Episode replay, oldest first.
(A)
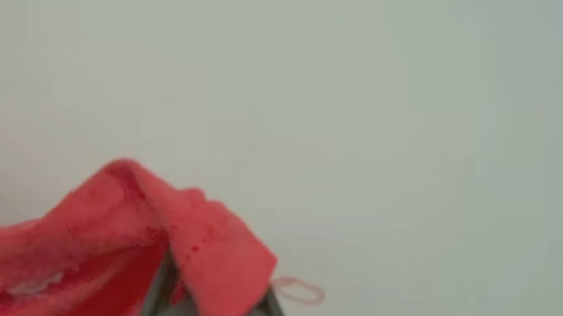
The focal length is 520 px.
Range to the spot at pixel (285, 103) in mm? approximately 334 millimeters
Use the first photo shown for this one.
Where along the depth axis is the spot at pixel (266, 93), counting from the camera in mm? approximately 333 millimeters
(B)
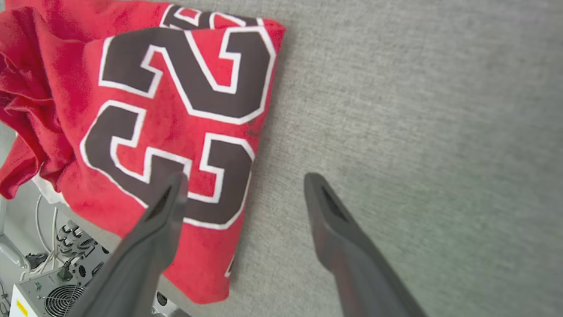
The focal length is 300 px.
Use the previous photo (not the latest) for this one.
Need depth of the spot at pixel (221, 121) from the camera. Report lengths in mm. approximately 322 millimeters
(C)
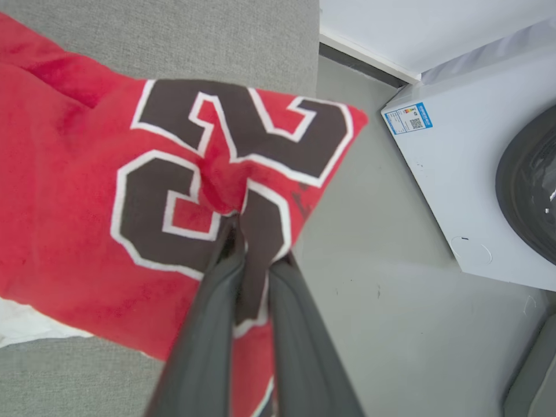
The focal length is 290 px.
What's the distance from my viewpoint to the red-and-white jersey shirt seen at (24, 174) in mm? approximately 123 millimeters
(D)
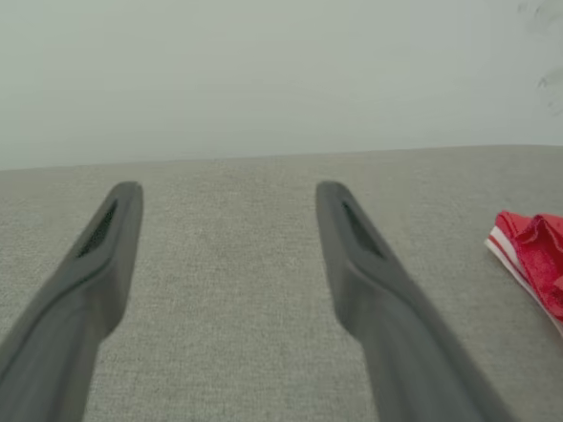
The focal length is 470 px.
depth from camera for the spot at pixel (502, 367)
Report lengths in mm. approximately 268 millimeters
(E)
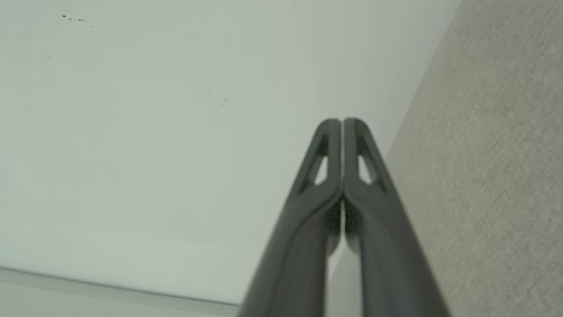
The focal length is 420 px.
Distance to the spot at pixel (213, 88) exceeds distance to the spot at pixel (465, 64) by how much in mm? approximately 375 millimeters
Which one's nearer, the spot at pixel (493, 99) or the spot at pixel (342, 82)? the spot at pixel (493, 99)
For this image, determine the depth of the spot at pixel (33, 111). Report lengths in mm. approximately 698 millimeters
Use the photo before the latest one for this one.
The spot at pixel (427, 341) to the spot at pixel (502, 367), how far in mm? approximately 224 millimeters
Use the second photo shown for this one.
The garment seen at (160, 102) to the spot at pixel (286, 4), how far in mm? approximately 72 millimeters
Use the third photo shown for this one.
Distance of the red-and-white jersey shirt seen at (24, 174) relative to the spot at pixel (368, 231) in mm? approximately 770 millimeters
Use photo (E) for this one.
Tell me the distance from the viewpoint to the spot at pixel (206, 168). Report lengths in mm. approximately 754 millimeters
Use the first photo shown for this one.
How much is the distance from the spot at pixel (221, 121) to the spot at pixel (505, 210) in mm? approximately 180 millimeters
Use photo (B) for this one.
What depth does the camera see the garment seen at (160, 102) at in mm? approximately 126 millimeters
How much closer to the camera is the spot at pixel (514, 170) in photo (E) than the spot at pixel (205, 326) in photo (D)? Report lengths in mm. 63 millimeters
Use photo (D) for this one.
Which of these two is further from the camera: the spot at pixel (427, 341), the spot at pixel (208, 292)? the spot at pixel (208, 292)
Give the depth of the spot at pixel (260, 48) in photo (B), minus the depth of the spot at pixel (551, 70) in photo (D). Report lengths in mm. -522 millimeters
